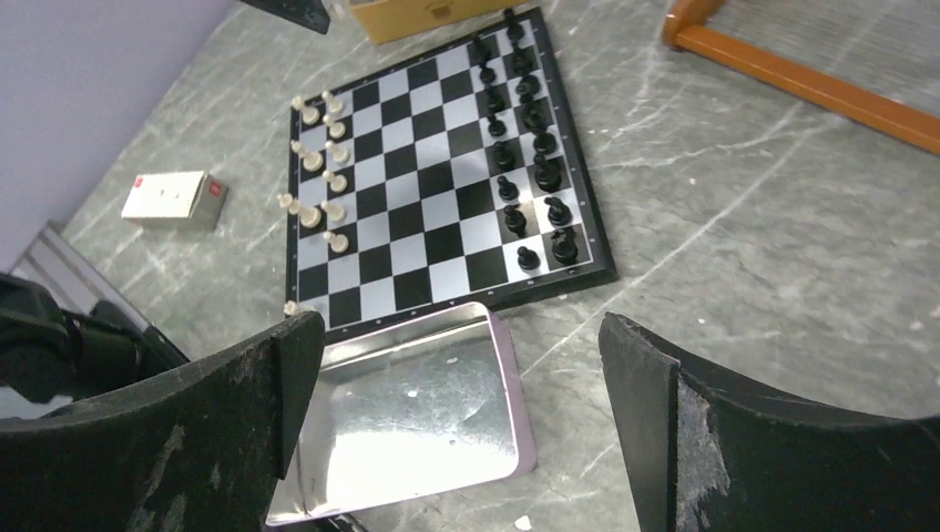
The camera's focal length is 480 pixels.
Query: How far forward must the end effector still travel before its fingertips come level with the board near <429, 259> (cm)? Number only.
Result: 17.5
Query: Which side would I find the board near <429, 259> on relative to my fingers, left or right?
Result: left
